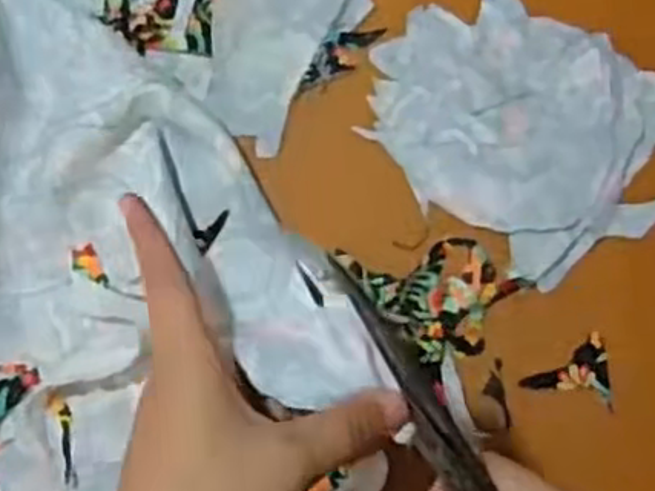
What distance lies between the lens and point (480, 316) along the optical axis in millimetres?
564

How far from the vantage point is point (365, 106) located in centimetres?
59.2

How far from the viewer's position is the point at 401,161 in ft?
1.91

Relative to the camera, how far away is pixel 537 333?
22.31 inches

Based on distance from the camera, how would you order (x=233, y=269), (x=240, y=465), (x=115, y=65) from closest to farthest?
1. (x=240, y=465)
2. (x=233, y=269)
3. (x=115, y=65)

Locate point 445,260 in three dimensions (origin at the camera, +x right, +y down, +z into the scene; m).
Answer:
(0.067, 0.008, 0.572)

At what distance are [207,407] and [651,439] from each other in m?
0.33

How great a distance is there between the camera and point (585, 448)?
0.56 meters

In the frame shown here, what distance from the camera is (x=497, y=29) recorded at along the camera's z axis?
1.983 feet

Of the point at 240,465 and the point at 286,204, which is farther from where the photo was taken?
the point at 286,204

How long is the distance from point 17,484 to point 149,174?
6.94 inches

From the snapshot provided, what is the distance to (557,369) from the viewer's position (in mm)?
565

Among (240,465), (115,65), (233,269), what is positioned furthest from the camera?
(115,65)

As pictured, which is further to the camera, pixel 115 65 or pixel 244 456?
pixel 115 65

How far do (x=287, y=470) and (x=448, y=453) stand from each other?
65mm

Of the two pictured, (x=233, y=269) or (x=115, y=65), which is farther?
(x=115, y=65)

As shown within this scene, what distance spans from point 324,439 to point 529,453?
0.857ft

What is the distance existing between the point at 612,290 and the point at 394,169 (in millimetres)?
141

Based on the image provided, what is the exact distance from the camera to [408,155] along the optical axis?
584mm

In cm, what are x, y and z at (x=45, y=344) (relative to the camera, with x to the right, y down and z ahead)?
(-15.4, 5.4, 54.9)

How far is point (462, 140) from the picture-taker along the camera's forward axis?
0.58 meters

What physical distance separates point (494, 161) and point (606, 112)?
7.3 cm

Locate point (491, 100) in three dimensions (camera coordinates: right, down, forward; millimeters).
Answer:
(96, -85, 591)
